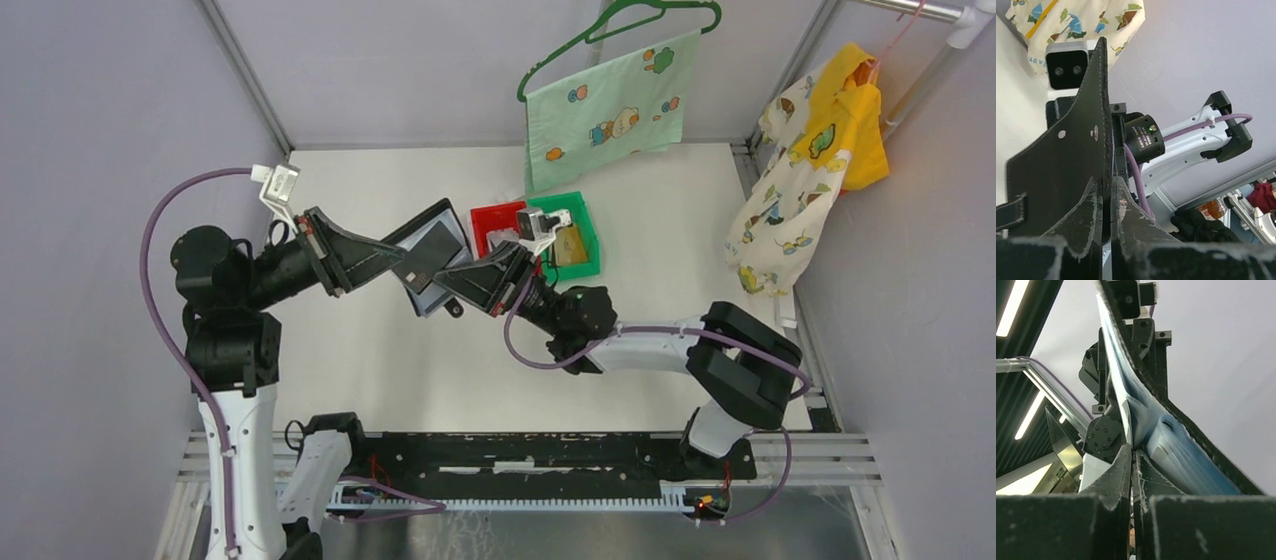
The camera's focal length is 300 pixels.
<question>What is the depth value of pixel (1274, 177)?</question>
<answer>About 1062 mm</answer>
<question>Work out how much farther pixel (1071, 36) lies from the camera than pixel (1084, 134) does.</question>
<answer>About 585 mm</answer>
<question>In the actual world, pixel (1274, 177) is how far from pixel (1084, 134)?</question>
<answer>About 1043 mm</answer>
